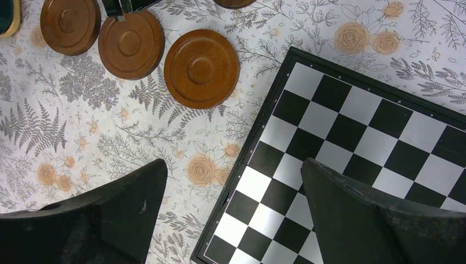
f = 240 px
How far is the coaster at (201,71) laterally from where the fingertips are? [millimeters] Centering the tool tip on the coaster at (201,71) calls for a sideways translation of 47 mm to the left.
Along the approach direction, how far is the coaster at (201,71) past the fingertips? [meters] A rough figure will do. The coaster at (201,71) lies ahead of the gripper tips, along the gripper axis, by 0.20 m.
